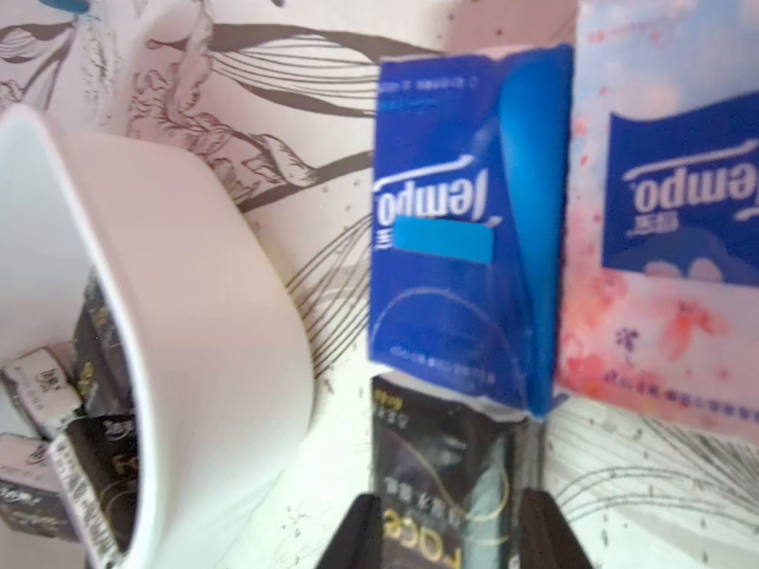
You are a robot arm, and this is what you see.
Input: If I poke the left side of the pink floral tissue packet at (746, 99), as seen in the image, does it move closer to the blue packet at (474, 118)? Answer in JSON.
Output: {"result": "no"}
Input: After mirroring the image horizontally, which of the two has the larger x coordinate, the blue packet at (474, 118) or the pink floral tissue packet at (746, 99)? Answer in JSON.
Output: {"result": "the blue packet"}
